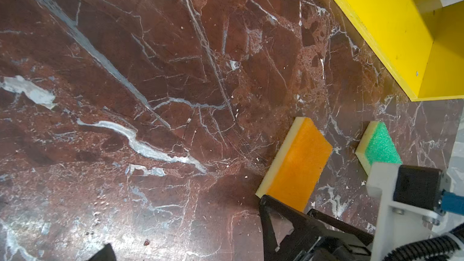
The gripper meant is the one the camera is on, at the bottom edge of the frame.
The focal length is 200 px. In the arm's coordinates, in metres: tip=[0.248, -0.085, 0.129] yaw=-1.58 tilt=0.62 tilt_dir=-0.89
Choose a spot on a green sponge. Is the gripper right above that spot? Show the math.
Green sponge: pixel (376, 149)
Where the gripper would land: (152, 191)
Offset right in the image ≈ 0.372 m
Offset up in the image ≈ 0.020 m
Image right, in the arm's axes = (cos(yaw), sin(yaw)) = (cos(-1.58), sin(-1.58)) = (-0.009, -1.000)
Image up, in the arm's axes = (-sin(yaw), cos(yaw)) = (1.000, -0.009)
Move = offset right × image right + offset up × image up = 0.372 × (-0.009, -1.000) + 0.020 × (1.000, -0.009) = (0.017, -0.372) m
Goal = tip + move = (0.248, -0.085) + (0.017, -0.372) = (0.265, -0.457) m
Distance to move = √(0.017² + (-0.372)²) = 0.372 m
Lined up (within 0.02 m)? 0.372 ≥ 0.02, so no
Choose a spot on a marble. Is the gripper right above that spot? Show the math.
Marble: pixel (117, 91)
Where the gripper would land: (152, 191)
Offset right in the image ≈ -0.028 m
Offset up in the image ≈ 0.088 m
Image right, in the arm's axes = (cos(yaw), sin(yaw)) = (cos(-1.58), sin(-1.58)) = (-0.009, -1.000)
Image up, in the arm's axes = (-sin(yaw), cos(yaw)) = (1.000, -0.009)
Move = offset right × image right + offset up × image up = -0.028 × (-0.009, -1.000) + 0.088 × (1.000, -0.009) = (0.088, 0.027) m
Goal = tip + move = (0.248, -0.085) + (0.088, 0.027) = (0.336, -0.058) m
Distance to move = √(0.088² + 0.027²) = 0.092 m
Lined up (within 0.02 m)? 0.092 ≥ 0.02, so no
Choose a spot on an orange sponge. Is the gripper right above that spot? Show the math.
Orange sponge: pixel (292, 176)
Where the gripper would land: (152, 191)
Offset right in the image ≈ 0.170 m
Offset up in the image ≈ -0.002 m
Image right, in the arm's axes = (cos(yaw), sin(yaw)) = (cos(-1.58), sin(-1.58)) = (-0.009, -1.000)
Image up, in the arm's axes = (-sin(yaw), cos(yaw)) = (1.000, -0.009)
Move = offset right × image right + offset up × image up = 0.170 × (-0.009, -1.000) + (-0.002) × (1.000, -0.009) = (-0.004, -0.170) m
Goal = tip + move = (0.248, -0.085) + (-0.004, -0.170) = (0.244, -0.255) m
Distance to move = √((-0.004)² + (-0.170)²) = 0.170 m
Lined up (within 0.02 m)? 0.170 ≥ 0.02, so no
